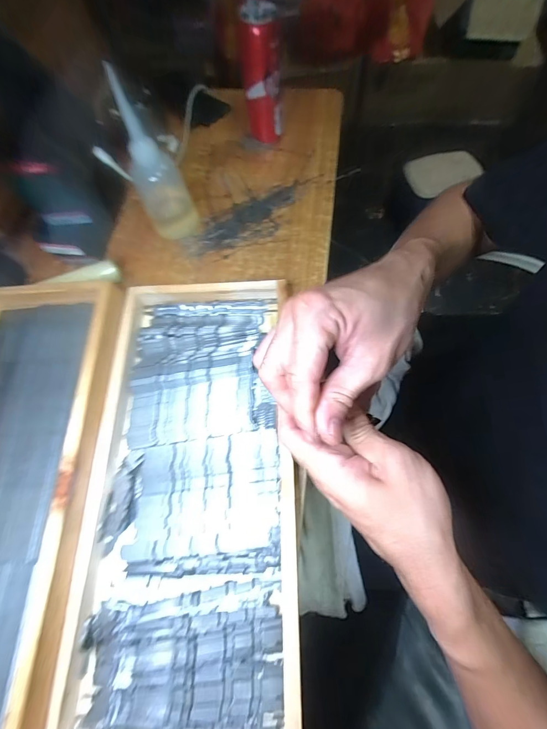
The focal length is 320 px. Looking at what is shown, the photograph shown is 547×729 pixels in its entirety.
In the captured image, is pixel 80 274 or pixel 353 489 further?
pixel 80 274

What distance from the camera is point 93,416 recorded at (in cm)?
31.7

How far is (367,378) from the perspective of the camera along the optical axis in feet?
0.66

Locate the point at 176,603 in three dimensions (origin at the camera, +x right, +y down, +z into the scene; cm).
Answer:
(-8.4, 20.6, 27.9)

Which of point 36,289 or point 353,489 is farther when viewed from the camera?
point 36,289

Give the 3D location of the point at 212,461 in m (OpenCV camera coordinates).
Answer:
(-0.061, 0.097, 0.324)

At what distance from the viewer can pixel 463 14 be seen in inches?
51.55

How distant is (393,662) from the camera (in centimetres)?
55.2

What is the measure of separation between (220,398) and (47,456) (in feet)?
0.58

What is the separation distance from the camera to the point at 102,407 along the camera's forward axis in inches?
12.89

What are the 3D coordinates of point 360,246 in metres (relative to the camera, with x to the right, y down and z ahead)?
(0.385, -0.523, 1.385)

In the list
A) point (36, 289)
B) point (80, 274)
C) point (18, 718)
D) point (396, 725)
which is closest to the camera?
point (18, 718)

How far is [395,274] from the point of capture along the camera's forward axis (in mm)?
210

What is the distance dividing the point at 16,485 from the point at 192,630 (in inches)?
8.34

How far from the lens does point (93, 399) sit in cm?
32.2

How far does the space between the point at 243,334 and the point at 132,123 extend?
0.25 m

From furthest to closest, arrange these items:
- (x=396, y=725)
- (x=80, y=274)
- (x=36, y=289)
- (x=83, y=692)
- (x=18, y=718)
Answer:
(x=396, y=725)
(x=80, y=274)
(x=36, y=289)
(x=83, y=692)
(x=18, y=718)

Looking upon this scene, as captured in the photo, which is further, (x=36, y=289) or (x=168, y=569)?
(x=36, y=289)

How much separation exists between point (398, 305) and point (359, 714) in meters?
0.70

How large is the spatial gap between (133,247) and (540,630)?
2.221ft

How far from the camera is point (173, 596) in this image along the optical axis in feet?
0.92

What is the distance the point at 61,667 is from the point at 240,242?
0.47 metres

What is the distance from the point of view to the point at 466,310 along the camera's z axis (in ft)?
1.13
